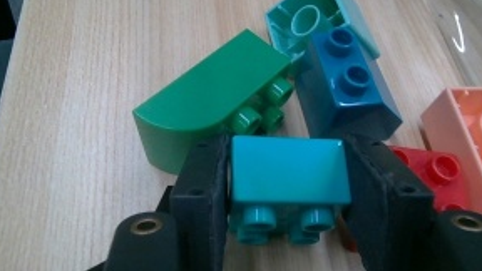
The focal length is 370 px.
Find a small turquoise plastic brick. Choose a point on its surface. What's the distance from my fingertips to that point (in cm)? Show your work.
Where the fingertips would meet: at (284, 158), depth ≈ 11.2 cm
Small turquoise plastic brick: at (288, 171), depth ≈ 8.4 cm
Forward = object depth - fingertip depth = 8.4 - 11.2 = -2.8 cm
Right of the fingertips ≈ -0.1 cm
Down from the fingertips ≈ 0.1 cm
Distance = sqrt(forward^2 + right^2 + down^2) = sqrt((-2.8)^2 + (-0.1)^2 + 0.1^2) = 2.8 cm
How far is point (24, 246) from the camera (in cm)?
11.0
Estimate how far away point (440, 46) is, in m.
0.17
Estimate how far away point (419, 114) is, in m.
0.15
